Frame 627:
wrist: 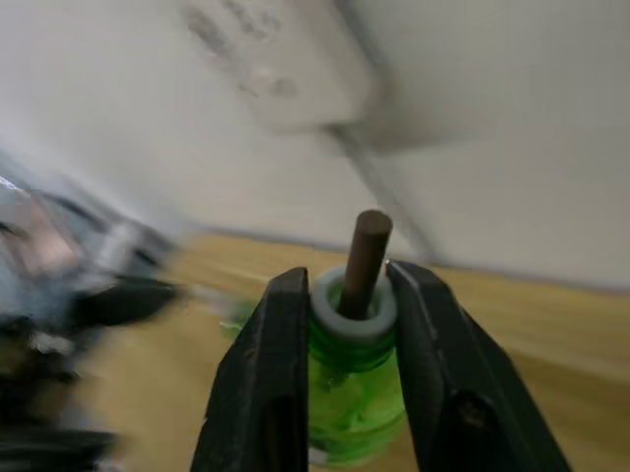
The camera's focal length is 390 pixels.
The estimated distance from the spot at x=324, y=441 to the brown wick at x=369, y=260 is 5.3 centimetres.
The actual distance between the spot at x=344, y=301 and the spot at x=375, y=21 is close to 15.9 centimetres.
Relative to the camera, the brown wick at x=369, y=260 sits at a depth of 7.5 centimetres.
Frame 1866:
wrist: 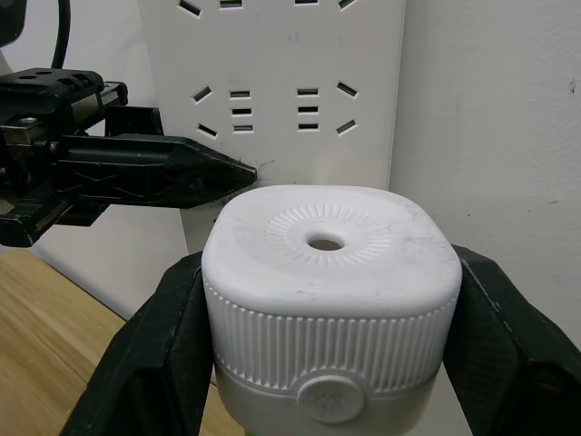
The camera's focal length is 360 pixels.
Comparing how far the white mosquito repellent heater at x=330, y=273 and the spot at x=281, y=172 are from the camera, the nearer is the white mosquito repellent heater at x=330, y=273.
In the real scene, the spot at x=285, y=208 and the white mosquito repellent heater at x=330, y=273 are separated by 3.4 centimetres, point to point.
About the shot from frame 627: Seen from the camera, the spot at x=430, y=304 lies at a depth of 7.5 centimetres.
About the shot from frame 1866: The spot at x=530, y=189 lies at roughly 14.8 centimetres from the camera.
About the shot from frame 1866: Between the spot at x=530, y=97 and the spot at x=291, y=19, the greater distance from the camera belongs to the spot at x=530, y=97.
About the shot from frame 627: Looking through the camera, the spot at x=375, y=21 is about 18.8 centimetres away.
